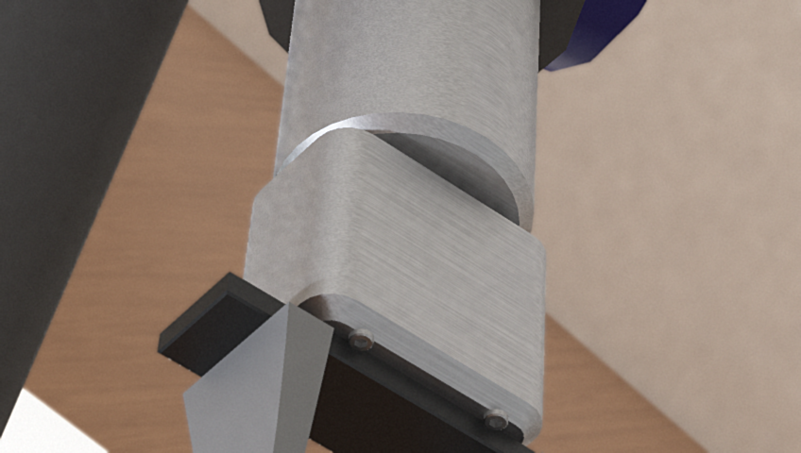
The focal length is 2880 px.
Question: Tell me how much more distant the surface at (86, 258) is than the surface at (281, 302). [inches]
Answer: roughly 142.4 inches

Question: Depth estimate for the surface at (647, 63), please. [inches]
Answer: roughly 192.5 inches

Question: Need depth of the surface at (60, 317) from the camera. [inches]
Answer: roughly 153.1 inches

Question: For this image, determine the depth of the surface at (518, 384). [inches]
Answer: roughly 22.6 inches

